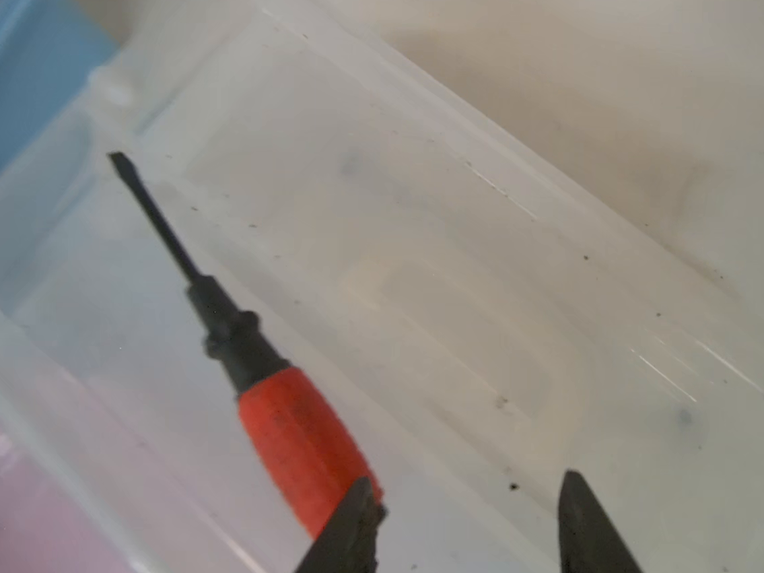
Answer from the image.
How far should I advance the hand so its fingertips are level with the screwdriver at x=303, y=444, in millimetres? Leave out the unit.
16

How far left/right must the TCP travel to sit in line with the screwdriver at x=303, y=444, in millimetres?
left: 36

